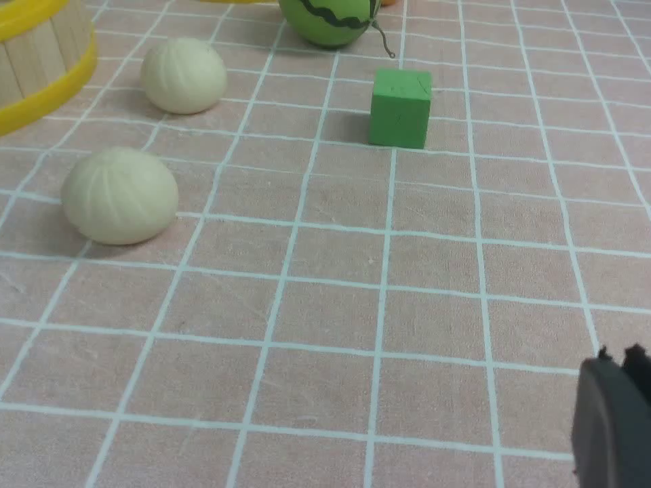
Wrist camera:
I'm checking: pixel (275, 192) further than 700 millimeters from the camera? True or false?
False.
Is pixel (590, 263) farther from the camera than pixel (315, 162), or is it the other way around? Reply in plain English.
pixel (315, 162)
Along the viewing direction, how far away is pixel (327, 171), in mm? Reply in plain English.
I'd say 363 millimeters.
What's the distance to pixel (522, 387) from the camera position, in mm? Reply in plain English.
Estimated at 255 millimeters.
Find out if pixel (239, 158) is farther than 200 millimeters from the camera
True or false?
True.
